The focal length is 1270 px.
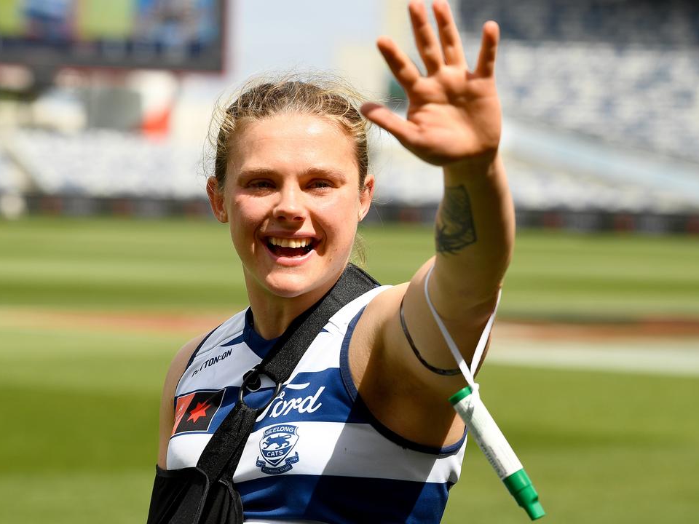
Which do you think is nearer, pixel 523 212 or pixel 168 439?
pixel 168 439

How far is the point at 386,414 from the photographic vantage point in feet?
8.61

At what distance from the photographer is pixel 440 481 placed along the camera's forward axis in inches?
107

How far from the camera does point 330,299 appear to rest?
2795 millimetres

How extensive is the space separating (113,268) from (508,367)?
13.5m

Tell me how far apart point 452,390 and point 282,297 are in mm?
503

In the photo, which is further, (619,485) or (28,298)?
(28,298)

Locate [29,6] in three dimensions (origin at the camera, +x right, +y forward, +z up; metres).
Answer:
(-12.06, 47.57, 9.65)

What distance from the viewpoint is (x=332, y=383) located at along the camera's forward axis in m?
2.63

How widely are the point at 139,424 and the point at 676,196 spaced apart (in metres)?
47.6

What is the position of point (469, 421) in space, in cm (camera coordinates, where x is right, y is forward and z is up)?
(22, 238, -30)

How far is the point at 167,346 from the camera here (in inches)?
515

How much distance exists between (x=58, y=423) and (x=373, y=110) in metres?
6.82

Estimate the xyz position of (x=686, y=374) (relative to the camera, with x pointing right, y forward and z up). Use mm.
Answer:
(3080, 11670, -1029)

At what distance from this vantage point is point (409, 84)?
224 centimetres

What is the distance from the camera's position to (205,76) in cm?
4911

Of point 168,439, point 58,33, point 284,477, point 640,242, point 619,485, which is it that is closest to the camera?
point 284,477

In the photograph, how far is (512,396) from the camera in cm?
1009

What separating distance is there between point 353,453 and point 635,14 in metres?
62.8

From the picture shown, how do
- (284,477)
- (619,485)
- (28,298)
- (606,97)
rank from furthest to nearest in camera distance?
(606,97) → (28,298) → (619,485) → (284,477)

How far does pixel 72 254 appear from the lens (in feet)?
89.8

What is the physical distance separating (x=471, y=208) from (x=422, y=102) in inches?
9.5
